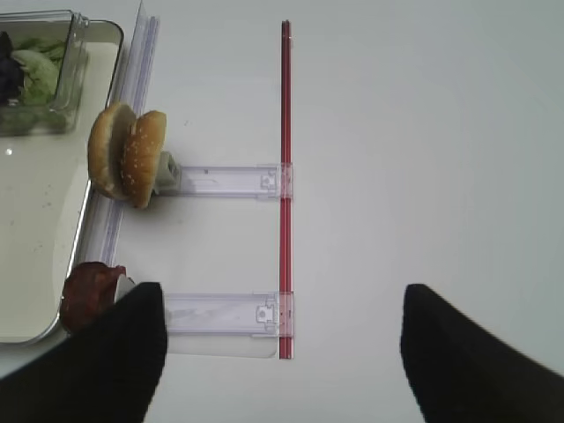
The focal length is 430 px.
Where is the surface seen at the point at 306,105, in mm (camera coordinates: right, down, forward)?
(24, -104, 481)

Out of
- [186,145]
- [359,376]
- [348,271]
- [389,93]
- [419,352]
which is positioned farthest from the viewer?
[389,93]

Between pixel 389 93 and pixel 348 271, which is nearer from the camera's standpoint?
pixel 348 271

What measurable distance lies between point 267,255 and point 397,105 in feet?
0.744

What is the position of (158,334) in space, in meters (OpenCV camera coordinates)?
(-0.033, 0.035, 0.112)

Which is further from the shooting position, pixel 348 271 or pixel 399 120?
pixel 399 120

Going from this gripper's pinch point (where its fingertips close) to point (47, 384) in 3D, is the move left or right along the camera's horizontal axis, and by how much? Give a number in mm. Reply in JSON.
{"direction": "left", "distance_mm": 38}

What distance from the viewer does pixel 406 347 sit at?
11.5cm

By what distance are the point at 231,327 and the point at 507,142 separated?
1.118ft

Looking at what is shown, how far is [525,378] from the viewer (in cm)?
7.3

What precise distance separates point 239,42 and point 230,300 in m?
0.312

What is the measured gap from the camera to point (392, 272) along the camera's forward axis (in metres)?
0.395

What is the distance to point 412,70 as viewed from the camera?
1.655ft

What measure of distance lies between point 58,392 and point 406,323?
82mm

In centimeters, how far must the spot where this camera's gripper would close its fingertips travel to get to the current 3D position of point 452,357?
4.6

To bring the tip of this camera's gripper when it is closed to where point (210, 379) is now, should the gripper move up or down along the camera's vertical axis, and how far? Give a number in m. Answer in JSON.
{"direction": "down", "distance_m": 0.115}

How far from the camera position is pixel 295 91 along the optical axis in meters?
0.490

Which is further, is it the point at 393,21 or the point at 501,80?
the point at 393,21

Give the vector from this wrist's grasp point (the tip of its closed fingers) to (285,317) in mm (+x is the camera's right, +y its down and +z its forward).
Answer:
(2, 71, 256)

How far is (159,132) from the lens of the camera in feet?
1.192

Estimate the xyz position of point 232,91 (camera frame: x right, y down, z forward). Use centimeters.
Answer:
(-5.9, -12.1, 48.9)

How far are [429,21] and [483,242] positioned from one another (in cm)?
29.4

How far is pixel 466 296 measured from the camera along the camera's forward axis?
0.386m

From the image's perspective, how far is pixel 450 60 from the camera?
51.1 centimetres

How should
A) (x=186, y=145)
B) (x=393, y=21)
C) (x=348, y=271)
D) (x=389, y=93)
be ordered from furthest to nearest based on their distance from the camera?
(x=393, y=21), (x=389, y=93), (x=186, y=145), (x=348, y=271)

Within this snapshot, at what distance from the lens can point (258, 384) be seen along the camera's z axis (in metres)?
0.353

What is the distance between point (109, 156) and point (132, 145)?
0.066ft
